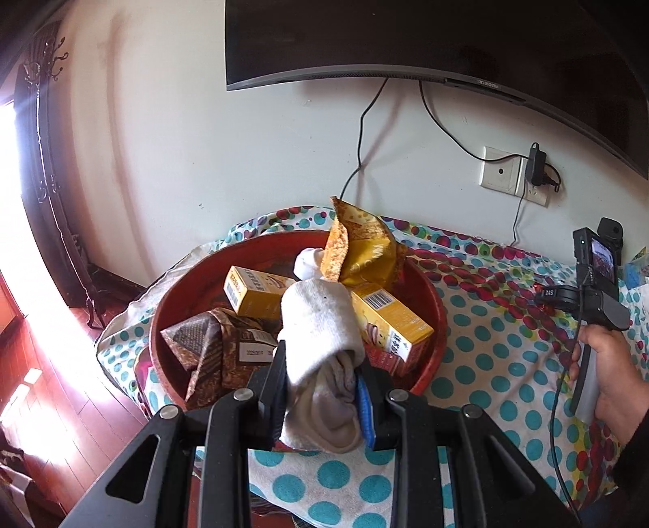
Q1. Between the spot at 369,480 and the spot at 443,152, what's closest to the camera? Answer in a sentence.
A1. That's the spot at 369,480.

Q2. Which of the spot at 246,215 and the spot at 259,381 is at the front, depth-wise? Tell me briefly.
A2. Looks like the spot at 259,381.

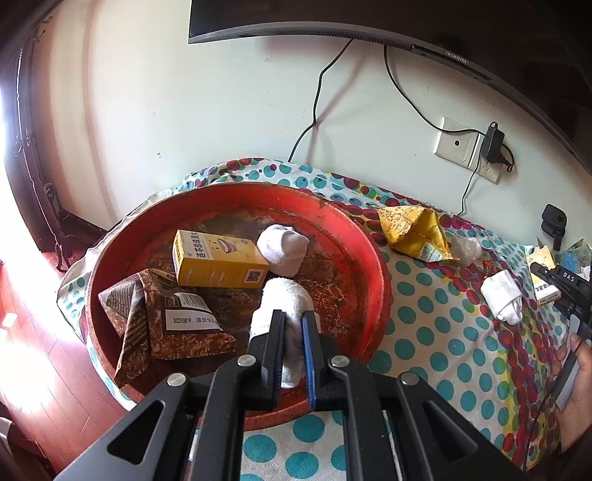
Q3. Between the spot at 306,132 and the spot at 252,448, what's closest to the camera? Answer in a sentence.
A3. That's the spot at 252,448.

Q4. Which of the spot at 125,325 and the spot at 413,359 is at the front, depth-wise? Tell me briefly.
A4. Looks like the spot at 125,325.

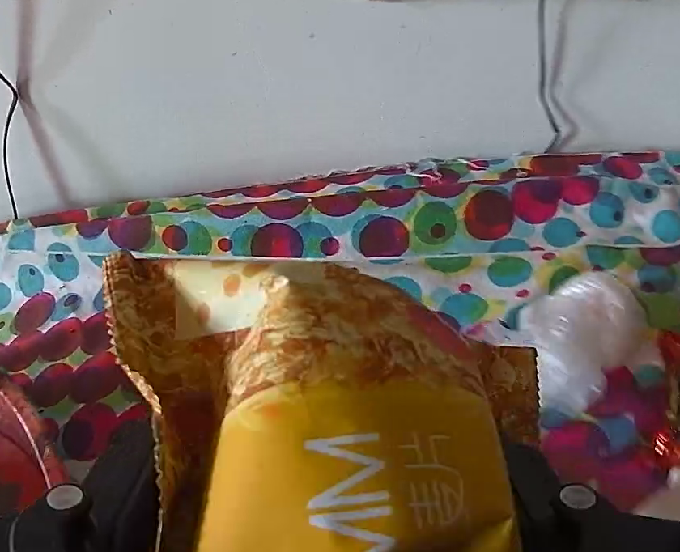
Q5. Between the spot at 157,326 and the spot at 529,528, what's closest to the camera? Answer in a sentence.
A5. That's the spot at 529,528.

Q6. Which of the spot at 409,339 and the spot at 166,219 is at the front, depth-wise? Tell me briefly.
A6. Looks like the spot at 409,339.

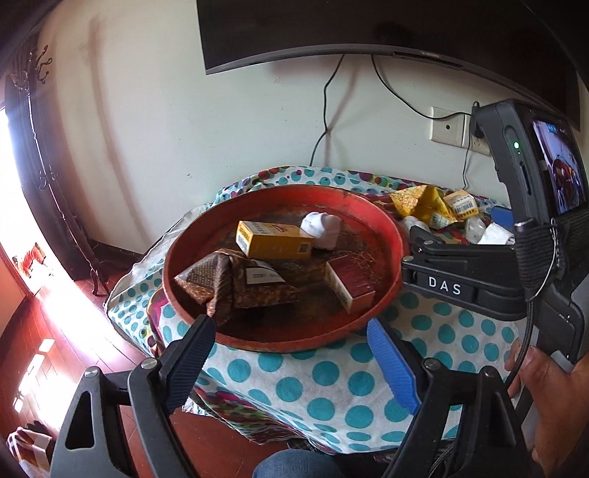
Q7. Between the spot at 174,125 and the spot at 463,304, what's closest to the camera? Answer in a sentence.
A7. That's the spot at 463,304.

Q8. Which of the spot at 167,211 and the spot at 191,82 is at the front, depth-wise? Tell me briefly.
A8. Looks like the spot at 191,82.

